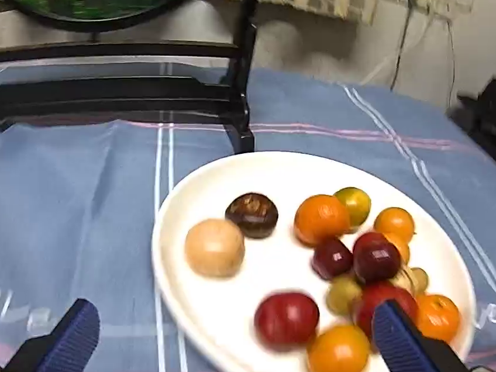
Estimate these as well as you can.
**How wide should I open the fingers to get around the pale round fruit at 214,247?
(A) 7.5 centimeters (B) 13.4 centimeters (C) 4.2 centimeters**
C

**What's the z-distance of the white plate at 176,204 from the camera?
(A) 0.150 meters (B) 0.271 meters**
B

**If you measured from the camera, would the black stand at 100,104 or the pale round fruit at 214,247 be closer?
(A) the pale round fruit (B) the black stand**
A

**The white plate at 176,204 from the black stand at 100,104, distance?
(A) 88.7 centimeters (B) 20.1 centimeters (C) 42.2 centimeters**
B

